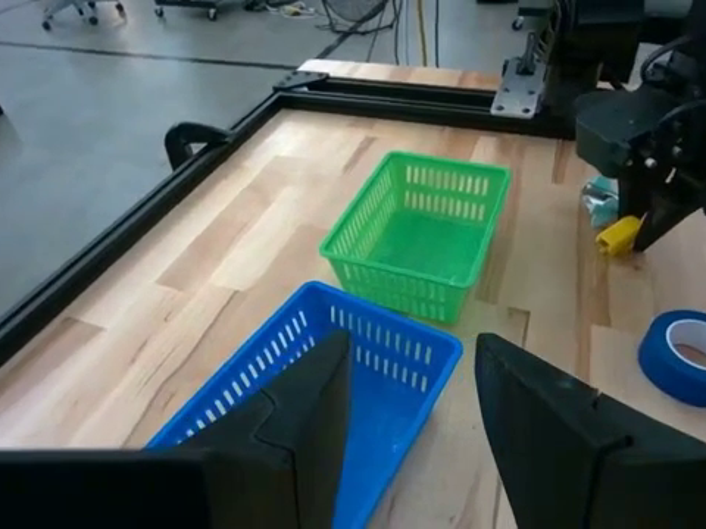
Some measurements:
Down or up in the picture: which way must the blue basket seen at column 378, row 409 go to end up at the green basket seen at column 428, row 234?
Up
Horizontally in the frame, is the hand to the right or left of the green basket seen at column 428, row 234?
Left
